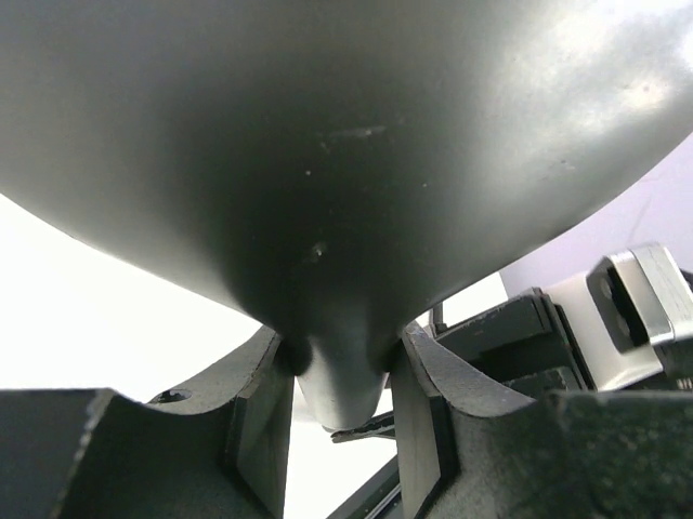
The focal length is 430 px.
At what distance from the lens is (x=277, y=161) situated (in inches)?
2.67

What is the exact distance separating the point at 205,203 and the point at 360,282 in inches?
1.34

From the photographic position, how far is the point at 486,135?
65 mm

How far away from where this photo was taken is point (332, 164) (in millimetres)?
68

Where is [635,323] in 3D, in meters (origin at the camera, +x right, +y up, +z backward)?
(0.123, -0.025, -0.181)

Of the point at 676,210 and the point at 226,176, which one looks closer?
the point at 226,176

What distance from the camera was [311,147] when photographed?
6.6 cm

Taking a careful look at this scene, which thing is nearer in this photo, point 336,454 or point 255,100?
point 255,100

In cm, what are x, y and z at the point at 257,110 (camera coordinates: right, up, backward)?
(-1.4, 2.3, -6.2)

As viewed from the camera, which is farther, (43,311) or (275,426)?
(43,311)

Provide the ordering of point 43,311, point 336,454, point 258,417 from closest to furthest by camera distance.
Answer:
point 258,417 → point 43,311 → point 336,454

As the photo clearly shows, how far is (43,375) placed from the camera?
24.3 cm

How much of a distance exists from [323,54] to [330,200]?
0.077 feet

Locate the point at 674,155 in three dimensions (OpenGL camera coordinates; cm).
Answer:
(50.5, 17.3, -65.2)

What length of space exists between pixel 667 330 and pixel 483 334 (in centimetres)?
8.1

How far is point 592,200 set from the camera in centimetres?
8.0

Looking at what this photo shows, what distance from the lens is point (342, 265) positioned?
8.5cm

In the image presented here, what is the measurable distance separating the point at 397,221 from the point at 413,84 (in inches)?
0.96

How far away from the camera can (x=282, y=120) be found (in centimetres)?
6.3

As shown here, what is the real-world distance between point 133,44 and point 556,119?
0.06 m

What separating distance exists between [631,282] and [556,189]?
0.13 metres

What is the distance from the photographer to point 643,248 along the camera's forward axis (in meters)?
0.18

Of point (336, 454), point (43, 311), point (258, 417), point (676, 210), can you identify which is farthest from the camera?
point (676, 210)
